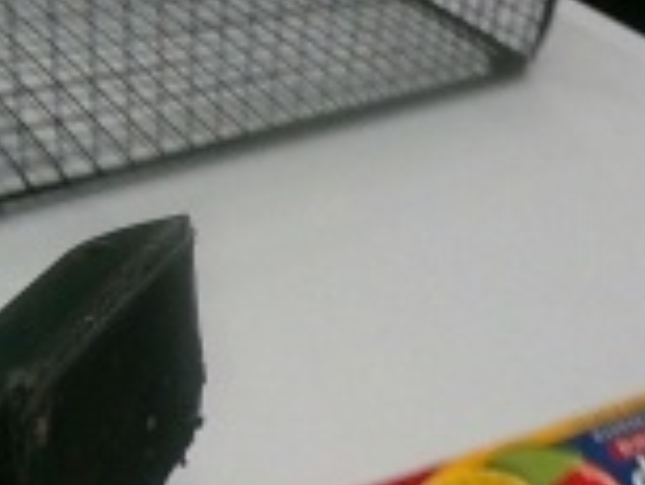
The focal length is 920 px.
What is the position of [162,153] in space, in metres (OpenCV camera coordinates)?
(-0.062, -0.035, 0.375)

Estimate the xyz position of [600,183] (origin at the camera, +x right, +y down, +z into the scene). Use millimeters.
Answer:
(128, -27, 407)

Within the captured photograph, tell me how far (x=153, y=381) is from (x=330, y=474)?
18.6cm

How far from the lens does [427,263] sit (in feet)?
1.131

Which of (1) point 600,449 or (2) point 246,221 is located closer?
(1) point 600,449

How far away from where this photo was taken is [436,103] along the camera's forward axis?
44.9 cm

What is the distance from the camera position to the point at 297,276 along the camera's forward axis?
1.085 feet

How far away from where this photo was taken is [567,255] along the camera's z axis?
1.182ft

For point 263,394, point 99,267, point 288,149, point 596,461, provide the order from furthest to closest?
point 288,149 > point 263,394 > point 596,461 > point 99,267

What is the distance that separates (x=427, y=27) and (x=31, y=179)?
25.1 cm

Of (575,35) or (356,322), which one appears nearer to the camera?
(356,322)

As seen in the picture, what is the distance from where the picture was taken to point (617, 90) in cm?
49.0

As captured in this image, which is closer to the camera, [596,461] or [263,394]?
[596,461]

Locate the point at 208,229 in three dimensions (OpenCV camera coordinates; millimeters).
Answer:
(-40, -5, 347)

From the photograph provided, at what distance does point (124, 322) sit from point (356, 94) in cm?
37.2

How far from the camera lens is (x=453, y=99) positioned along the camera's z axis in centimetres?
45.4

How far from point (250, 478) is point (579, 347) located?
12.7 centimetres

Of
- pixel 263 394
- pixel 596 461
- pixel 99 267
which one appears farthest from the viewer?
pixel 263 394

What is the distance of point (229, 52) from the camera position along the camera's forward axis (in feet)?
1.510

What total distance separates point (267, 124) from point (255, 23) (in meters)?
0.103

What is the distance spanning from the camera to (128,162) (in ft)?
1.215

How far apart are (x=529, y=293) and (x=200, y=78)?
190 mm

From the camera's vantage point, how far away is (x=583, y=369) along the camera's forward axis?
1.008ft
